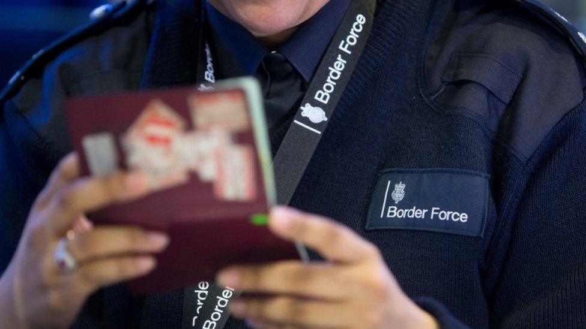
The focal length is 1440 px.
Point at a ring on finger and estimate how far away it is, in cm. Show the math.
Position in the image: (65, 254)
Edge pixels: (65, 270), (67, 232)
Size in the image = sqrt((67 - 65)^2 + (270 - 232)^2) = 38 px
Real size ≈ 2.3 cm
Depth = focal length * real size / size in the image = 1440 * 2.3 / 38 = 87.2 cm
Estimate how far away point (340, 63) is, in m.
1.113
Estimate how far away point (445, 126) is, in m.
1.088
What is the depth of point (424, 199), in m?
1.072
